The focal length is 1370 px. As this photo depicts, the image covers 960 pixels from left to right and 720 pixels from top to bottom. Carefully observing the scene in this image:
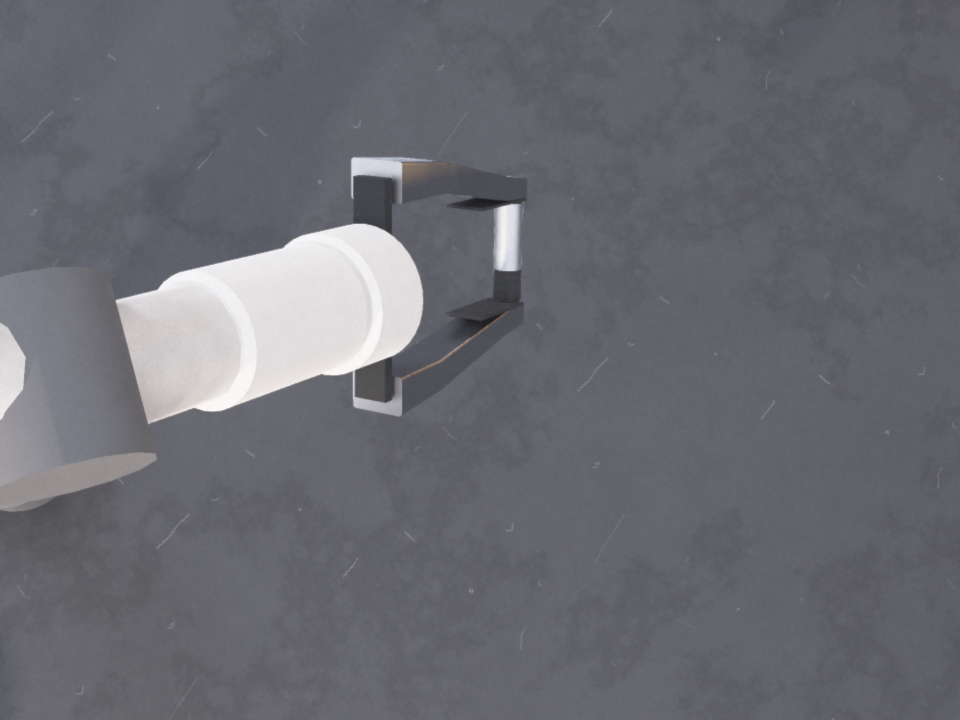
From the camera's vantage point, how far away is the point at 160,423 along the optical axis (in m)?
0.812

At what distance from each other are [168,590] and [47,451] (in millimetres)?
402

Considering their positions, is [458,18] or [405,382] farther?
[458,18]

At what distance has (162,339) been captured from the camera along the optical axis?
0.458 meters

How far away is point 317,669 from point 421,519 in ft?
0.341

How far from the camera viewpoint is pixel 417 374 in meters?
0.611

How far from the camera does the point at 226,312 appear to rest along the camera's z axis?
48.8 cm

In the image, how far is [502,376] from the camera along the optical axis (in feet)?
2.684

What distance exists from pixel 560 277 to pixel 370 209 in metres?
0.265

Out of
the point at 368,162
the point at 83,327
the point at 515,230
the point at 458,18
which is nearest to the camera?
the point at 83,327

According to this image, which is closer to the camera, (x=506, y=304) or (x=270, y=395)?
(x=506, y=304)

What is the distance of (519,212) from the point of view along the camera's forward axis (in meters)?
0.681

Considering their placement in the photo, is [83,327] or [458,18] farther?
[458,18]

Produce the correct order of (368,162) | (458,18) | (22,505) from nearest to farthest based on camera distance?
1. (368,162)
2. (22,505)
3. (458,18)

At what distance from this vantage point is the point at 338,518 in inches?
31.62

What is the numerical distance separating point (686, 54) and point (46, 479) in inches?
21.69

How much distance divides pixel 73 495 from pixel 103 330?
40.1cm

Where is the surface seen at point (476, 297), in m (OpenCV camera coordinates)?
(-0.002, -0.038, 0.826)

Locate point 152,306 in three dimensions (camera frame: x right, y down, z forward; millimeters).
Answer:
(-111, -18, 468)

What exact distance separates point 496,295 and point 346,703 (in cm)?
26.1

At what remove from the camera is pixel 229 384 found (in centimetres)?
49.3

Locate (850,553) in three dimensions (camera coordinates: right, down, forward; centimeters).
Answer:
(21.6, 11.3, 80.2)

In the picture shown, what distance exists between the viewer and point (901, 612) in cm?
79.6
